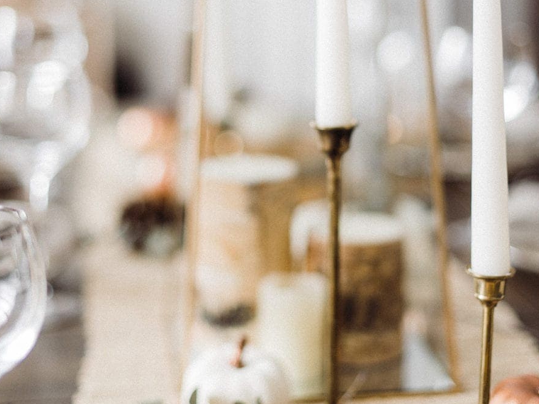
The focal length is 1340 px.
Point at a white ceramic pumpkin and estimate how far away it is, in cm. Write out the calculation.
Pixel: (235, 383)
Edge pixels: (183, 386), (288, 379)
Size in pixels = sqrt((288 - 183)^2 + (386 - 379)^2) = 105 px
Real size: about 6.4 cm
Distance from the camera = focal length * real size / size in pixels = 1340 * 6.4 / 105 = 81.7 cm
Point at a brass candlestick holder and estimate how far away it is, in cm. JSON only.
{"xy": [333, 195], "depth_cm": 77.5}
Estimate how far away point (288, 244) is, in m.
0.971
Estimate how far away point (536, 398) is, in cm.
78.9
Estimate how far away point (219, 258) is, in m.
0.956
